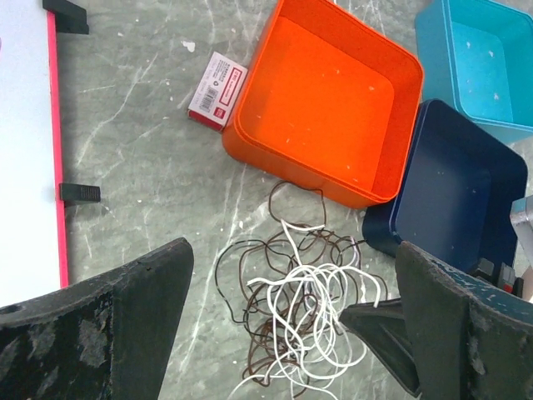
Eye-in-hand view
Is the part of the whiteboard near [7, 262] lost if only the left half of the frame is kept?
A: yes
B: no
Answer:
B
Someone sharing the camera's viewpoint is told to glance toward the dark blue tray near [446, 214]. With 12 o'clock straight ahead, should they glance nearer 3 o'clock or 9 o'clock?
A: 3 o'clock
B: 9 o'clock
Answer:
A
